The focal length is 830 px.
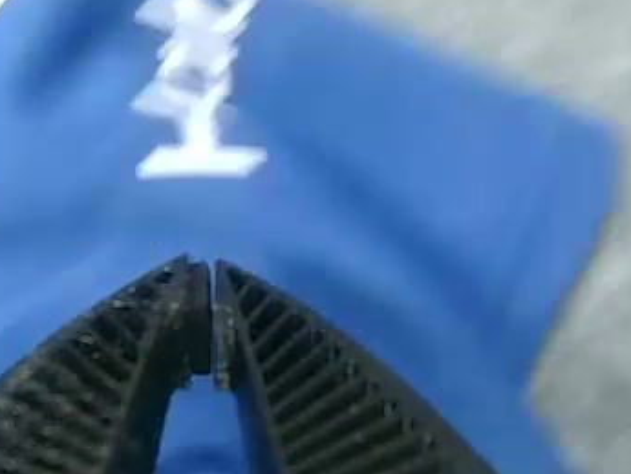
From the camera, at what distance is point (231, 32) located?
7.05 inches

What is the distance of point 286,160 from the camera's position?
0.581ft

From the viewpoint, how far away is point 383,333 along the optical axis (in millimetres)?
167

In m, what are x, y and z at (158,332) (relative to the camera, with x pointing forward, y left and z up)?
(0.115, 0.022, -0.013)

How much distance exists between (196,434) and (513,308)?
69mm

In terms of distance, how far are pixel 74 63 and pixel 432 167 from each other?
8.0 cm

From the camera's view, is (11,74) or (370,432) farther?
(11,74)

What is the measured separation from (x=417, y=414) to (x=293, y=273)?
71 millimetres

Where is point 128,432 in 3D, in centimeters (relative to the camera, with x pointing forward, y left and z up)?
(10.0, 2.2, -2.3)

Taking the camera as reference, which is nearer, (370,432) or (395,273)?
(370,432)

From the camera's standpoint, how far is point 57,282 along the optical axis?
6.45 inches

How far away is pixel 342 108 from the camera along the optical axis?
179 mm

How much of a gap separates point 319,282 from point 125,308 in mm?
56

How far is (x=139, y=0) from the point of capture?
178mm

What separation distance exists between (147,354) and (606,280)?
0.11 metres

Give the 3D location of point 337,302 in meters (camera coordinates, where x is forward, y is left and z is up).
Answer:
(0.168, -0.004, -0.013)

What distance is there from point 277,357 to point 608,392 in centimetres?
9.3

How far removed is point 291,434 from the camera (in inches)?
3.91

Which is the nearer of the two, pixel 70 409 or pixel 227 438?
pixel 70 409

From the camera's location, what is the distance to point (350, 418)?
10.0cm

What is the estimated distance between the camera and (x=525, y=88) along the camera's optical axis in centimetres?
18.3
